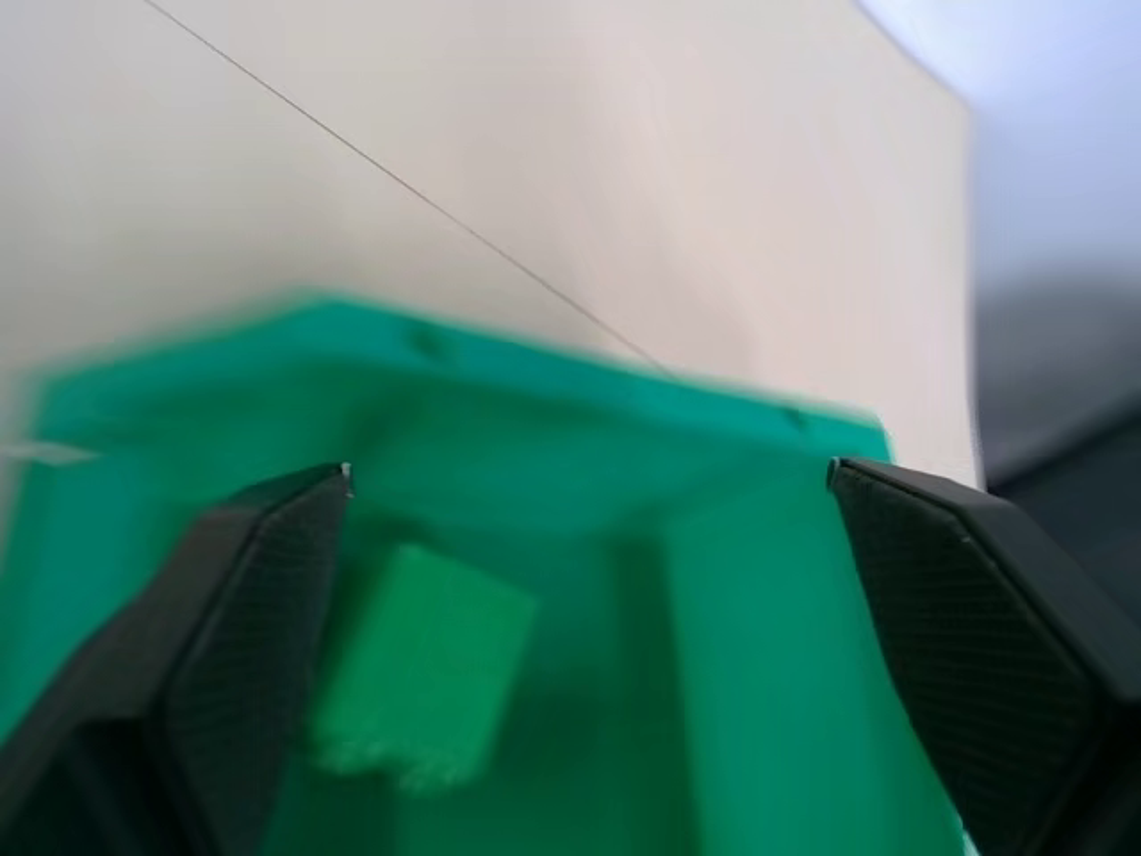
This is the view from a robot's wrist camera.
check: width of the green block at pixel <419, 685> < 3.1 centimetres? No.
